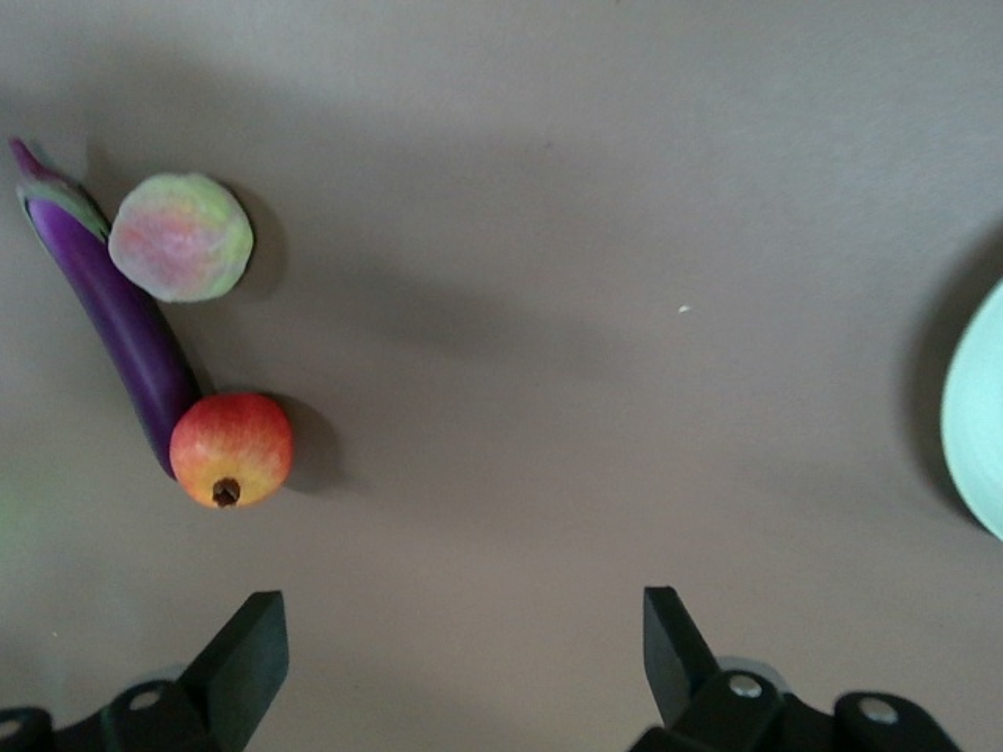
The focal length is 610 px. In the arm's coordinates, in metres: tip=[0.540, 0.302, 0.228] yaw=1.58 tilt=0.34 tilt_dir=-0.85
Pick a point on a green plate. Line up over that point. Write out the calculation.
Green plate: at (974, 390)
Spot straight below the gripper: (579, 356)
Error right in the picture ≈ 0.208 m
Error up in the picture ≈ -0.002 m
Picture right, in the arm's axes = (cos(yaw), sin(yaw)) = (cos(1.58), sin(1.58)) = (-0.009, 1.000)
Picture up, in the arm's axes = (-sin(yaw), cos(yaw)) = (-1.000, -0.009)
Move = error right × picture right + error up × picture up = 0.208 × (-0.009, 1.000) + (-0.002) × (-1.000, -0.009) = (0.000, 0.208) m
Target = tip + move = (0.540, 0.302) + (0.000, 0.208) = (0.540, 0.510) m
Length of the move = √(0.000² + 0.208²) = 0.208 m
Lined up before the move (within 0.02 m)? 0.208 ≥ 0.02, so no
